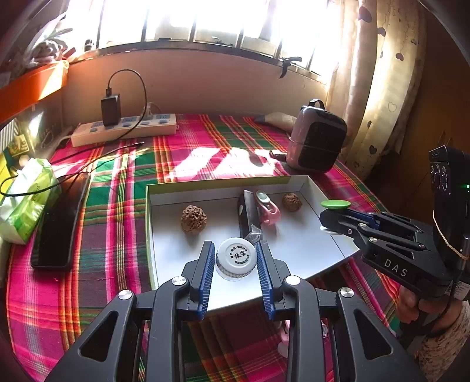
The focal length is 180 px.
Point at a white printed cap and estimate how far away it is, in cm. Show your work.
Location: (234, 255)
Opposite edges: (233, 237), (239, 278)
Apparent span = sqrt((239 - 233)^2 + (278 - 237)^2) = 41 px
True span ≈ 2.7 cm
Distance from the camera = focal length * true span / apparent span = 180 * 2.7 / 41 = 11.9 cm
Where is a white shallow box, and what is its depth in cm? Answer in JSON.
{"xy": [223, 186], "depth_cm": 23.3}
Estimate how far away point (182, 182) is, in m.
0.207
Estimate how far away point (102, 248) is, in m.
0.158
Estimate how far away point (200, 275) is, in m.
0.083
